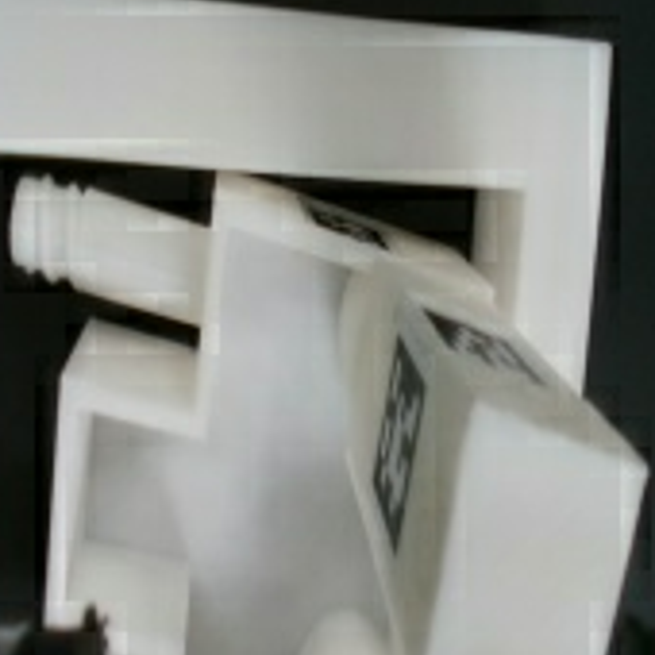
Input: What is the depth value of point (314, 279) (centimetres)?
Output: around 17.2cm
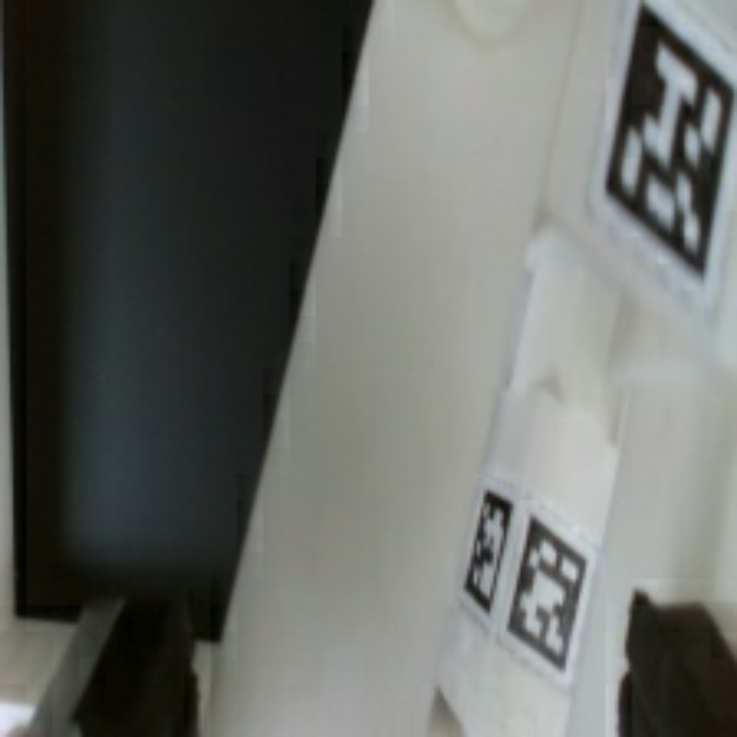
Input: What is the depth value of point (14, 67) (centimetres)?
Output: around 16.9cm
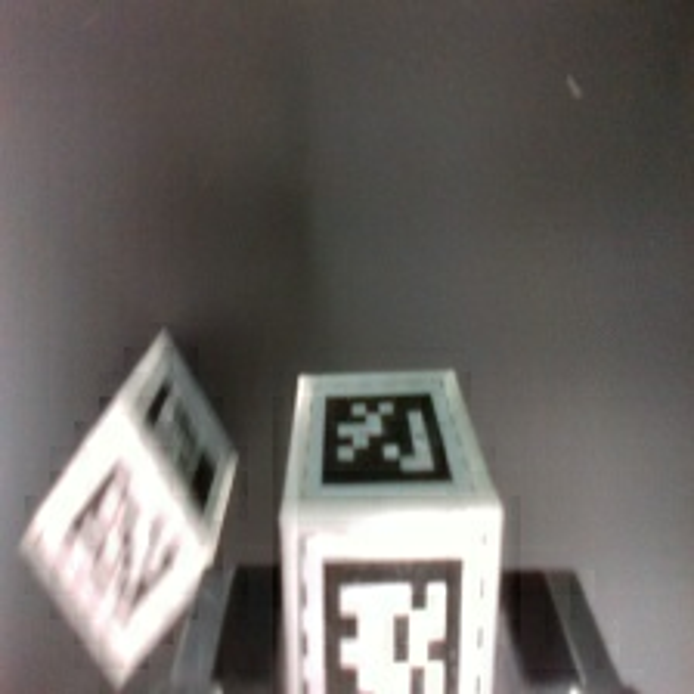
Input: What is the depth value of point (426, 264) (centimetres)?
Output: around 13.7cm
